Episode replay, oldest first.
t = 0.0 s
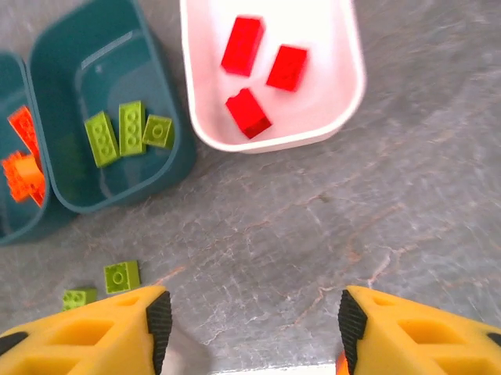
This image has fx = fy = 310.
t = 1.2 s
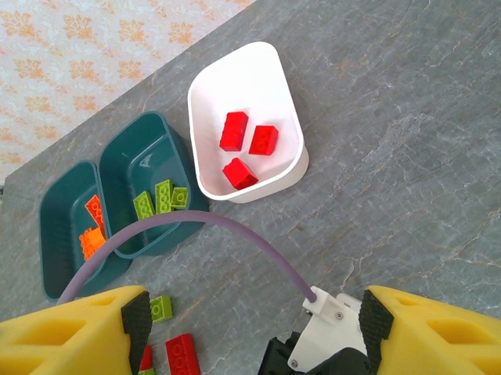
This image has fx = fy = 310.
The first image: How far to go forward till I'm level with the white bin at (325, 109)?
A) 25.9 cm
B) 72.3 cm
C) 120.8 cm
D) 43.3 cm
A

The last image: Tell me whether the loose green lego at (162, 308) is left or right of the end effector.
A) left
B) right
A

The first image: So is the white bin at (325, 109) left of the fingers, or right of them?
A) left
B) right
B

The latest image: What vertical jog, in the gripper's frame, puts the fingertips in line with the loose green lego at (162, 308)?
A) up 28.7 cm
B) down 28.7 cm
B

